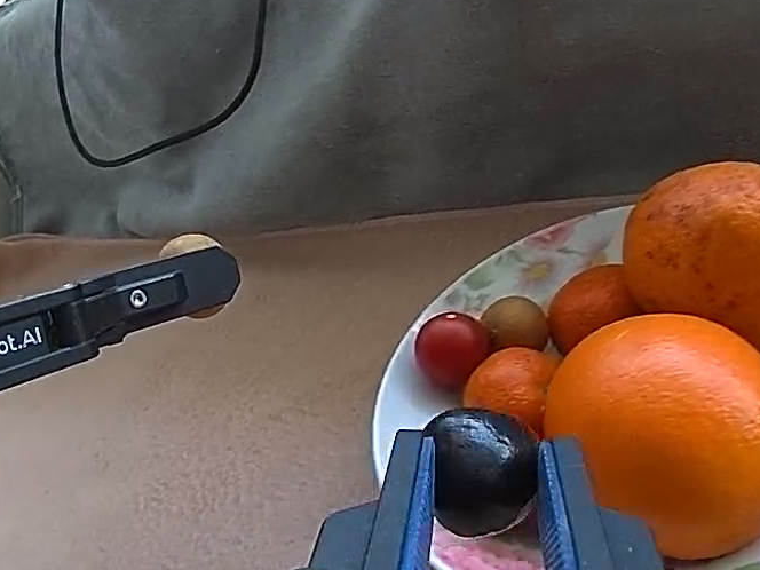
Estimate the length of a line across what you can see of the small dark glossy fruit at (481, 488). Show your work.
Actual size ≈ 2.3 cm
Opposite edges: (481, 411), (481, 536)
Size in pixels = 536 - 411 = 125 px
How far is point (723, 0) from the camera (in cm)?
24.2
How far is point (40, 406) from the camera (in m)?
0.348
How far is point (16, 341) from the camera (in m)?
0.137
